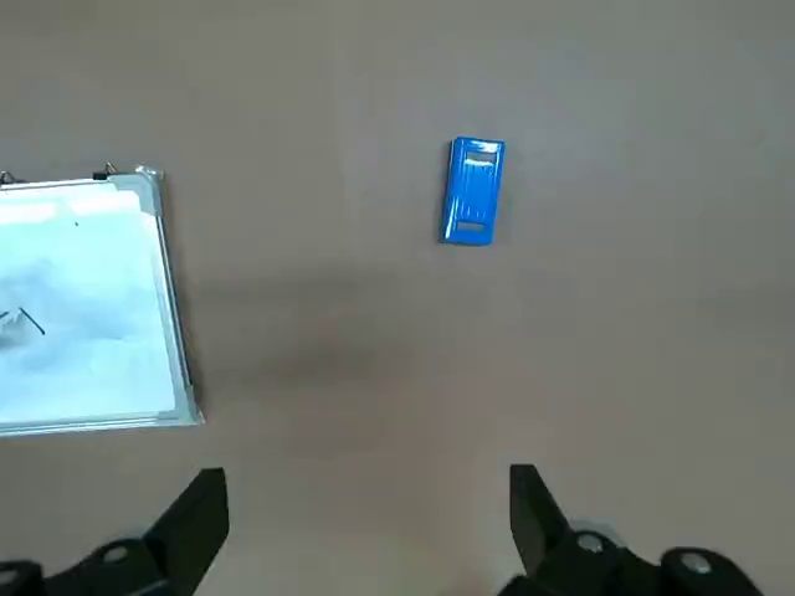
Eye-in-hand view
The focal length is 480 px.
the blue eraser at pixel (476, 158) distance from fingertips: 15.9 inches
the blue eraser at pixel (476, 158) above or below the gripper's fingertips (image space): above
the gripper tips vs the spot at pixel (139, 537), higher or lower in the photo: higher
